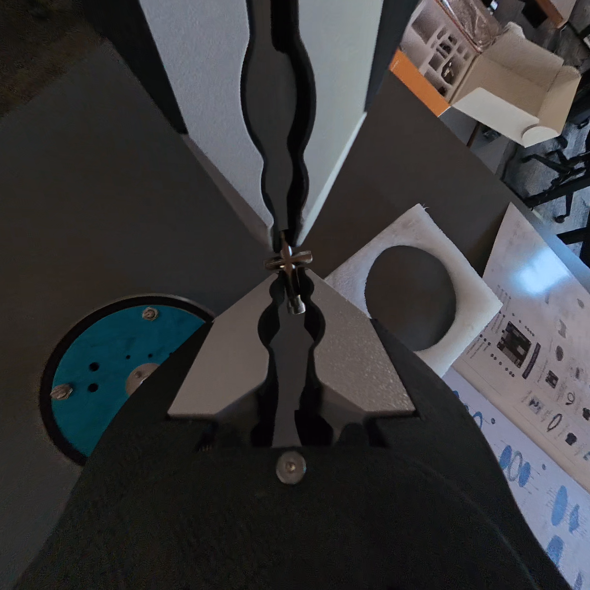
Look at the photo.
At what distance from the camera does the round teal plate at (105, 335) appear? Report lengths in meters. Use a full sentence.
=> The round teal plate at (105, 335) has a depth from the camera of 0.126 m.
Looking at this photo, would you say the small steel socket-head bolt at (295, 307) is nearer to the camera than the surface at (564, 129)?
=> yes
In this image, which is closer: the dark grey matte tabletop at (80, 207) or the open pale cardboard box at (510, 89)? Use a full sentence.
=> From the camera's viewpoint, the closer of the dark grey matte tabletop at (80, 207) and the open pale cardboard box at (510, 89) is the dark grey matte tabletop.
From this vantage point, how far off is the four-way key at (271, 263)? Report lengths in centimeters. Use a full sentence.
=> The four-way key at (271, 263) is at a depth of 13.3 cm.
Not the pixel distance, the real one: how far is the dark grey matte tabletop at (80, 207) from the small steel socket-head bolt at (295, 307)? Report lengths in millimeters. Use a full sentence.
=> The 3D distance between the dark grey matte tabletop at (80, 207) and the small steel socket-head bolt at (295, 307) comes to 145 mm.
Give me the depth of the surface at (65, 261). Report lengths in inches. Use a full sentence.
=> The estimated depth of the surface at (65, 261) from the camera is 5.7 in.
